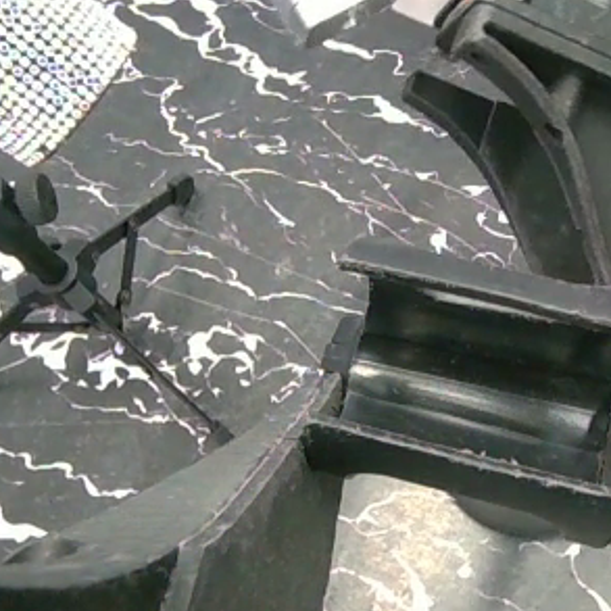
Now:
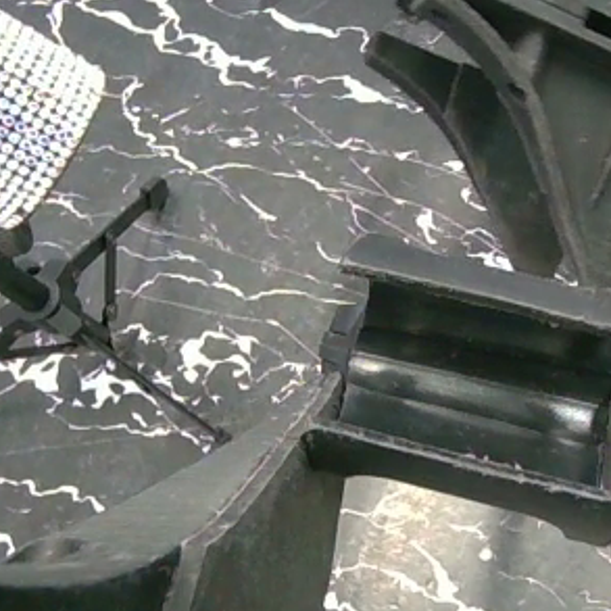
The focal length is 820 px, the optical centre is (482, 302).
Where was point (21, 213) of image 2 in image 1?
[43, 150]
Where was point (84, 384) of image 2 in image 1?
[91, 366]
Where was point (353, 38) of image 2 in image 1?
[387, 61]
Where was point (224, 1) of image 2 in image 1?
[268, 16]
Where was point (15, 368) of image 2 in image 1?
[27, 343]
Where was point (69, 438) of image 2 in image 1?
[70, 417]
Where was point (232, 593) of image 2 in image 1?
on the gripper
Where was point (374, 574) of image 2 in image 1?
on the gripper
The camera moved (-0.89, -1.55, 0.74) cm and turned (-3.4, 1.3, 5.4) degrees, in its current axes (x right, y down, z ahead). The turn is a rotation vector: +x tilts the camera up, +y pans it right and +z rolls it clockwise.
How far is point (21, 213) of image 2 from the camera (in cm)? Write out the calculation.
Match in image 1: (43, 150)
Lens distortion: small
Without the rotation = (43, 150) rotated by (3.4, -1.3, -5.4) degrees = (-2, 141)
Disparity in y = 141 - 213 = -72 px
Pixels from centre = 141 - 302 = -161 px
Depth = (focal length · move down - pixels from centre · move ahead) / disparity = (820 · (-1.55) - (-161) · 0.74) / (-72) = (-1271 - (-119.14)) / (-72) = -1151.86 / (-72) = 16.0 cm
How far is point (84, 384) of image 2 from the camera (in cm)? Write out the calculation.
Match in image 1: (91, 366)
Lens distortion: small
Without the rotation = (91, 366) rotated by (3.4, -1.3, -5.4) degrees = (75, 355)
Disparity in y = 355 - 384 = -29 px
Pixels from centre = 355 - 302 = 53 px
Depth = (focal length · move down - pixels from centre · move ahead) / disparity = (820 · (-1.55) - 53 · 0.74) / (-29) = (-1271 - 39.22) / (-29) = -1310.22 / (-29) = 45.2 cm
